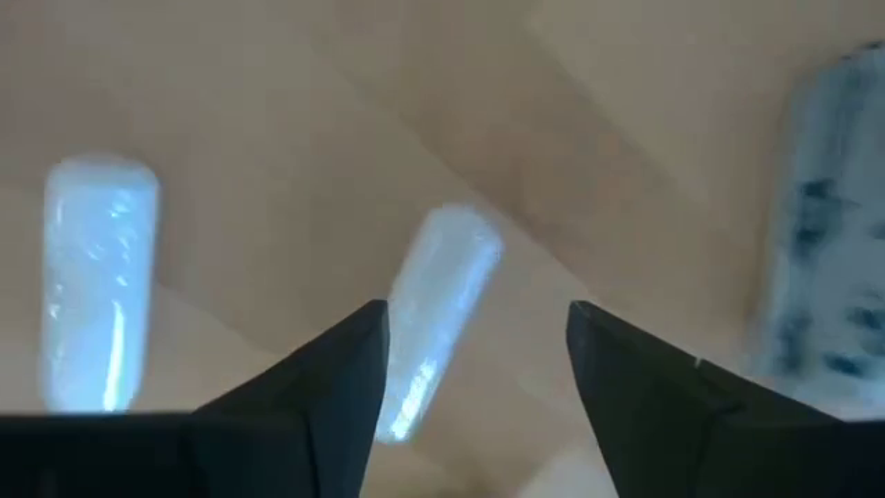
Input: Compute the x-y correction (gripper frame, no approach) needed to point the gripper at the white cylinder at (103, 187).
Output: left 10.1 centimetres, up 3.0 centimetres
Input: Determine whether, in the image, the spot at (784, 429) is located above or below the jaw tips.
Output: below
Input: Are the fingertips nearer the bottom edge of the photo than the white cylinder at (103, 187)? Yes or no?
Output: yes
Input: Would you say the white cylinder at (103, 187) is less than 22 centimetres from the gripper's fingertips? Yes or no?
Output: yes
